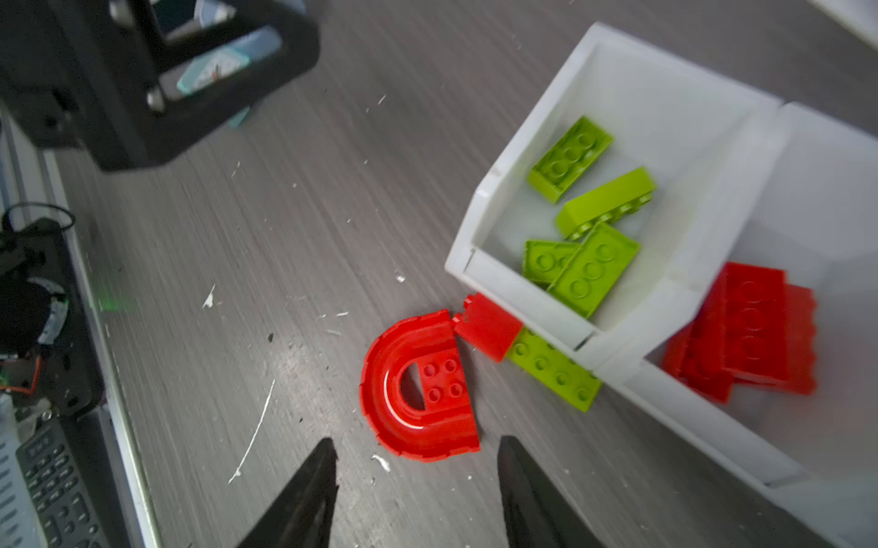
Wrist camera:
(1) Where along the depth axis is the lime green brick at (583, 143), counting from the camera? (Unit: m)
Solution: 0.252 m.
(2) Quick check: width of the red lego at (486, 326)? (Unit: m)
Solution: 0.039 m.
(3) Before I go further, how long is the lime green brick at (583, 143)? (Unit: m)
Solution: 0.070 m.
